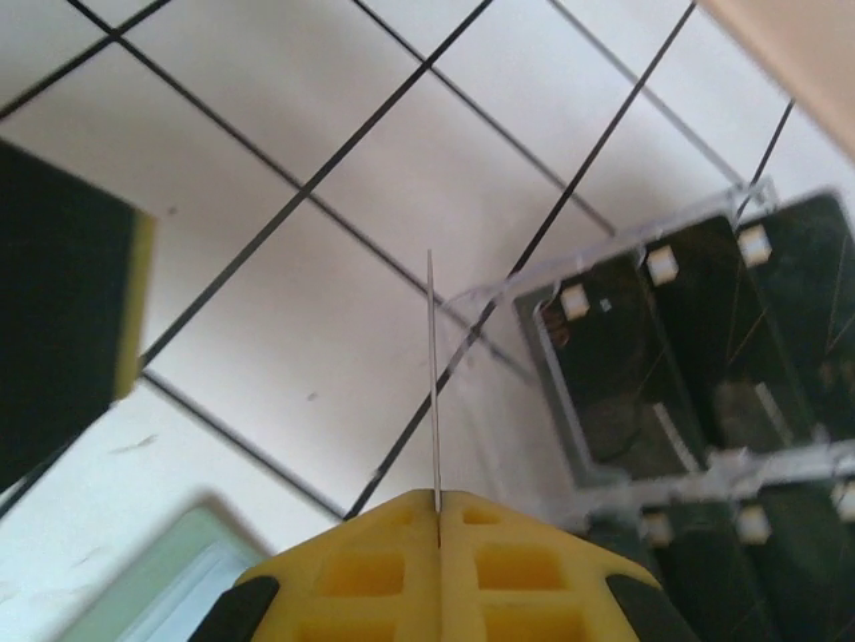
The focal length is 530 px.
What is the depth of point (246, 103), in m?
0.23
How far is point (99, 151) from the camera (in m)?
0.21
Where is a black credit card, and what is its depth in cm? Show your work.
Pixel: (738, 371)
Edge pixels: (683, 229), (768, 451)
Size in the image = sqrt((768 - 683)^2 + (451 - 229)^2) = 238 px
Physical size ≈ 8.6 cm
Distance = focal length * physical size / size in the image = 530 * 8.6 / 238 = 19.2 cm
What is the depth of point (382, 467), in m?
0.22
